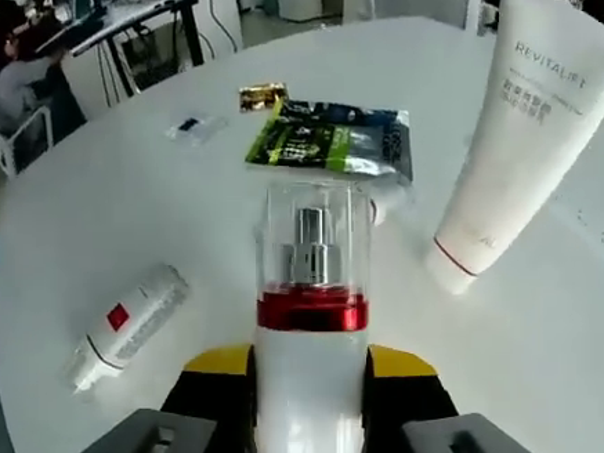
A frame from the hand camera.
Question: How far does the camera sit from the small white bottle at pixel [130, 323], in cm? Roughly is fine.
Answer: Roughly 15 cm.

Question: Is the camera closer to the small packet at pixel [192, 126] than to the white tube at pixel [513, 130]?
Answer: No

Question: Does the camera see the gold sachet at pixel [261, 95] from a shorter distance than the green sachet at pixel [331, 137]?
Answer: No

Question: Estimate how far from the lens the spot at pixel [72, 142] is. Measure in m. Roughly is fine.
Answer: It's roughly 0.35 m from the lens.

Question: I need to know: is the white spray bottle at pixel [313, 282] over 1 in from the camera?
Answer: Yes

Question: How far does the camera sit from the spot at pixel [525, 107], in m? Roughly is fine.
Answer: Approximately 0.08 m.

